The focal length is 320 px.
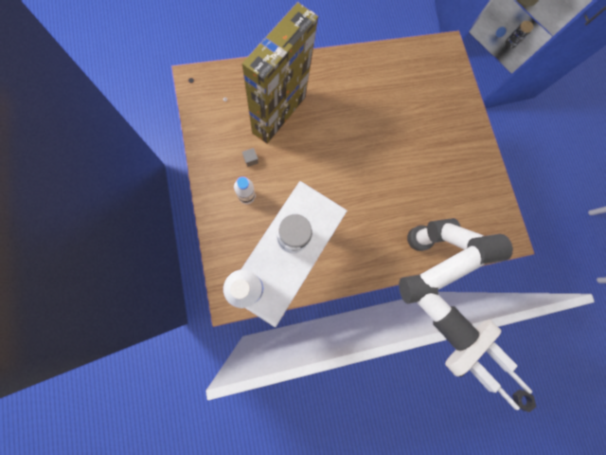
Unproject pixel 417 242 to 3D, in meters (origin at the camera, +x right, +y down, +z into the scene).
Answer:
(0.326, 0.042, 0.908)

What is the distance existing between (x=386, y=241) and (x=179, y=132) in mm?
1299

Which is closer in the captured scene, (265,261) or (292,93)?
(265,261)

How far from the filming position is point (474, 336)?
0.617 meters

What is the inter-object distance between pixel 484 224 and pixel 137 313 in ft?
3.647

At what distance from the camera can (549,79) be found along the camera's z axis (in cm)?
171.9

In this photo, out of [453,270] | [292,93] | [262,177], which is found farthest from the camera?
[262,177]

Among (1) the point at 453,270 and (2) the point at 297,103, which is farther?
(2) the point at 297,103

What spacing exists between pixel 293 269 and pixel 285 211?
12.9 centimetres

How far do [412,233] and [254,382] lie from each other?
22.60 inches

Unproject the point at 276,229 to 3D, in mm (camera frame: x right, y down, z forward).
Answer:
(-60, 5, 700)

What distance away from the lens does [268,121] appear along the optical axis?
0.847m

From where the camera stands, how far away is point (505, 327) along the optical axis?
164.5 cm

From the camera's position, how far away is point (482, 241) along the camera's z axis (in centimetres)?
62.7

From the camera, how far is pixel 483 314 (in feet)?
2.864

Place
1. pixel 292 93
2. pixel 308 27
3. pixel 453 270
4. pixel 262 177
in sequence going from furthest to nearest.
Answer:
pixel 262 177 → pixel 292 93 → pixel 308 27 → pixel 453 270

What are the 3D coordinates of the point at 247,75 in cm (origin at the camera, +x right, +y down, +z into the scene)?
(-12.1, -33.1, 69.1)

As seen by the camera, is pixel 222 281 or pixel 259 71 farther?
pixel 222 281

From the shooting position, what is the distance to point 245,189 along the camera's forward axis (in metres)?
0.821

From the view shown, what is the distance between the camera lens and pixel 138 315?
3.284 feet

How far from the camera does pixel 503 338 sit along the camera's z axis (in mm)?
1633

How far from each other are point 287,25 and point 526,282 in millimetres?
1757

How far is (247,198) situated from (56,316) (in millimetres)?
486
